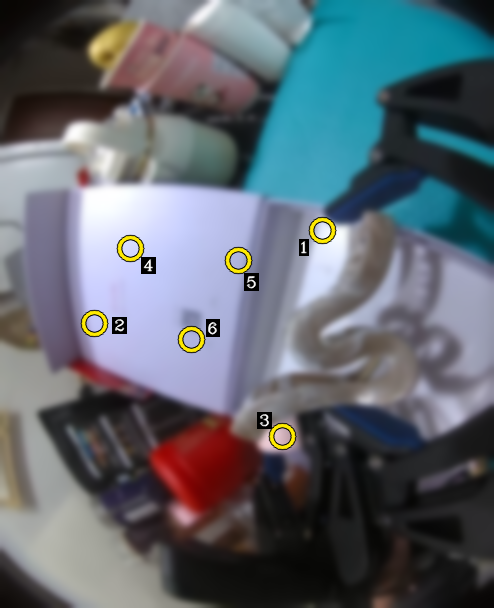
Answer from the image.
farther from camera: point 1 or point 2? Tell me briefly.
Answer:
Looks like point 2.
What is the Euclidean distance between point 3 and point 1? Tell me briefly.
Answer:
Somewhere around 167 mm.
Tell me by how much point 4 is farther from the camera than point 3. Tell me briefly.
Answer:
Estimated 44 mm.
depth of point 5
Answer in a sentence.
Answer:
Point 5 sits about 176 mm away.
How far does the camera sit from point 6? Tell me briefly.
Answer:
209 mm or so.
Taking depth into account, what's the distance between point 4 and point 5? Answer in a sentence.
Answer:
It's about 102 mm.
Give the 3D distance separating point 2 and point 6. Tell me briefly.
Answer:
Roughly 133 mm.
